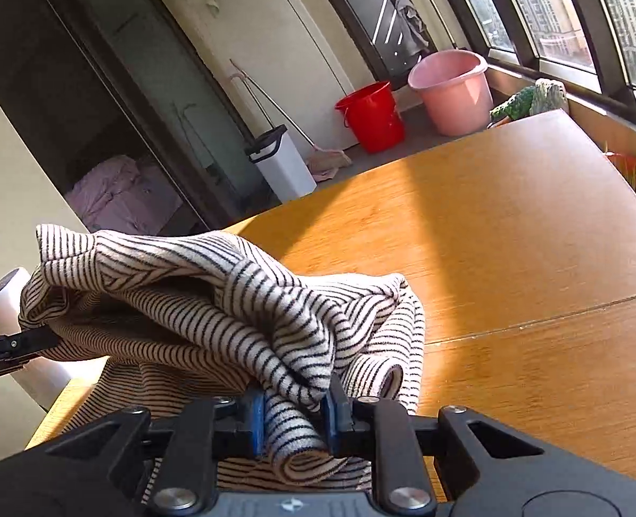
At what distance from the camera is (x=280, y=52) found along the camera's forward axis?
2152mm

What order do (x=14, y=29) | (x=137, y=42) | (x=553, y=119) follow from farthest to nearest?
1. (x=137, y=42)
2. (x=14, y=29)
3. (x=553, y=119)

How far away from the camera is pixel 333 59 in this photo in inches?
86.31

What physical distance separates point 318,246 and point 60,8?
1.755 m

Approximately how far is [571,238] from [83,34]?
1827 millimetres

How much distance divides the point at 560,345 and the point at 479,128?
6.124 feet

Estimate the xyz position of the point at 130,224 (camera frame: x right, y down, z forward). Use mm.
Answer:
(-1019, -198, 2002)

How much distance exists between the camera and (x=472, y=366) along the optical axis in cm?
17.5

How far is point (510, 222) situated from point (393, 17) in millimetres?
2322

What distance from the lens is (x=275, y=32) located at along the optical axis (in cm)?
208.7

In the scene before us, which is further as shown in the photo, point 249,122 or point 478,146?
point 249,122

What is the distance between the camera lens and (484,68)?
1.618 meters

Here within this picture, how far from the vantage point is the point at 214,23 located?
2.044 meters

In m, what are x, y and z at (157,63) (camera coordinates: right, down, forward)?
(-0.928, -1.180, 2.024)

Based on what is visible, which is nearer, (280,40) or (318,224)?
(318,224)

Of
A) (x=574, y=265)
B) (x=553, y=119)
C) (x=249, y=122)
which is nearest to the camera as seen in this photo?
(x=574, y=265)

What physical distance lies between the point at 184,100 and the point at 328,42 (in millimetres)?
927

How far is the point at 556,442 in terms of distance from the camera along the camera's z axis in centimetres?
12.1

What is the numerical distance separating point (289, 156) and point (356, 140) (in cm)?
58.7

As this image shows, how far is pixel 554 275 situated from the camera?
189 millimetres

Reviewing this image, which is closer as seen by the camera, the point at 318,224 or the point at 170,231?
the point at 318,224

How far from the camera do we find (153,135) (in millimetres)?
1542

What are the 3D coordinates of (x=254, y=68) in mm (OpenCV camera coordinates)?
(-368, -1156, 2191)
